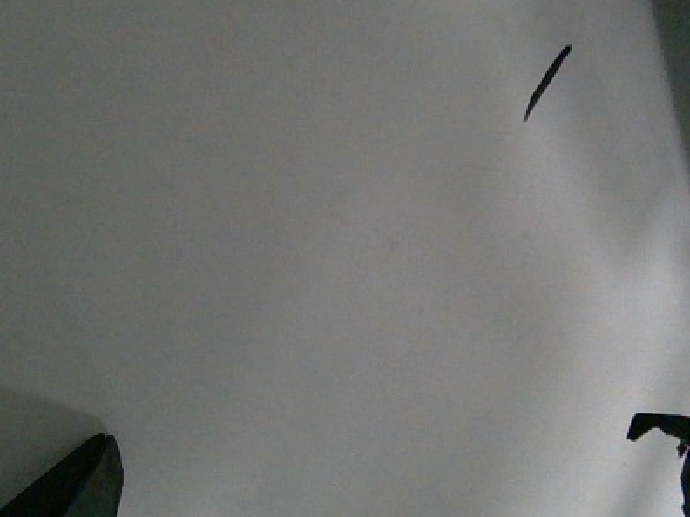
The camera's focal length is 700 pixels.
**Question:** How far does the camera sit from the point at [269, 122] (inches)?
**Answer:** 4.0

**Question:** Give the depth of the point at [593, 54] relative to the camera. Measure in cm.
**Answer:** 16.1

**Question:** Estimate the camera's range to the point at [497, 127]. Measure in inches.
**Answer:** 5.6

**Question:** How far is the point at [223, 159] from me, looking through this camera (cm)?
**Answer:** 9.8

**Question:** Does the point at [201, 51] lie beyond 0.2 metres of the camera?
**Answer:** No.

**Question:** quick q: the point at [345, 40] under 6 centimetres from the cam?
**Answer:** No.

